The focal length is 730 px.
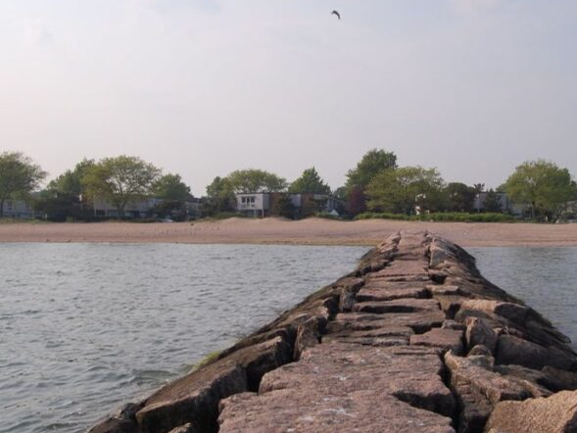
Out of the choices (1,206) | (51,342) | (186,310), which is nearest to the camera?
(51,342)

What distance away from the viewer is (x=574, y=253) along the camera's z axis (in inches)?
1144

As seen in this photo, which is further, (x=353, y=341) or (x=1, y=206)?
(x=1, y=206)

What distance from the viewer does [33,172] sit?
7279 cm

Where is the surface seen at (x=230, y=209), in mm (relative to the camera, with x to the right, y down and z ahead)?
(-6237, -807, 80389)

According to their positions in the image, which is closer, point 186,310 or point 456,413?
point 456,413

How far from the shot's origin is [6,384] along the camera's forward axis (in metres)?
8.39

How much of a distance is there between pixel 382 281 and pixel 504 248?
967 inches

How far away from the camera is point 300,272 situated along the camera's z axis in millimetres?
22024

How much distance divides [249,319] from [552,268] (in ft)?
42.1

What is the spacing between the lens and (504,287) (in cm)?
1670

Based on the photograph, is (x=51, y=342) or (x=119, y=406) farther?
(x=51, y=342)

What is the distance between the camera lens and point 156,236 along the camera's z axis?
4558 centimetres

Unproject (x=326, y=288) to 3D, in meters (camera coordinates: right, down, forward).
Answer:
(0.61, 1.14, 11.49)

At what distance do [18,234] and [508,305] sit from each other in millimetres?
46308

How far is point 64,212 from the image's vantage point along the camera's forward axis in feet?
219

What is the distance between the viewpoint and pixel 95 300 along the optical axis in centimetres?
1647

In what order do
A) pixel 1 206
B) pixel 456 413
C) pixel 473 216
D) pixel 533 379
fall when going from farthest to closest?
pixel 1 206, pixel 473 216, pixel 533 379, pixel 456 413

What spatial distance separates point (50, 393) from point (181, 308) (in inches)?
263

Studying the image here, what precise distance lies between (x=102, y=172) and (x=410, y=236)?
161ft

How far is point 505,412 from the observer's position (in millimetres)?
3679

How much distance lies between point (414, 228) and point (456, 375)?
35.0m

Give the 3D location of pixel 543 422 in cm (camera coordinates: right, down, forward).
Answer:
(120, 98, 335)
